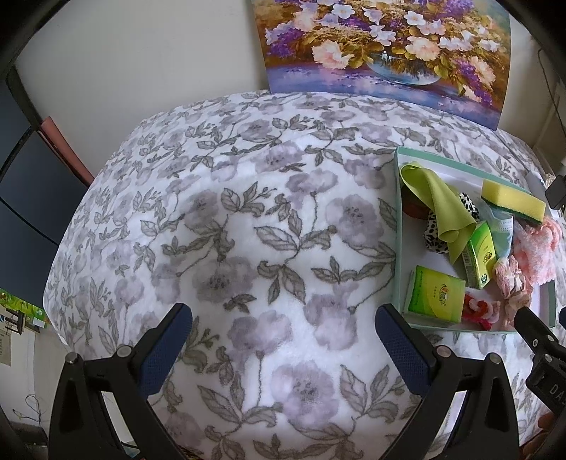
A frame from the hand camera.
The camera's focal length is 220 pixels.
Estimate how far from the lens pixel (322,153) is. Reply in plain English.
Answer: Looks like 30.5 centimetres.
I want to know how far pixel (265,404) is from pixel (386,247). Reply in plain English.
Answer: Straight line: 20.9 centimetres.
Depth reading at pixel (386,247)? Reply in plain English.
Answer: 22.4 centimetres, roughly.
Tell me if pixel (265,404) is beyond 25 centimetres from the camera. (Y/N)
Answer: N
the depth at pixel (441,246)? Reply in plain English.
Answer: About 18.9 centimetres.
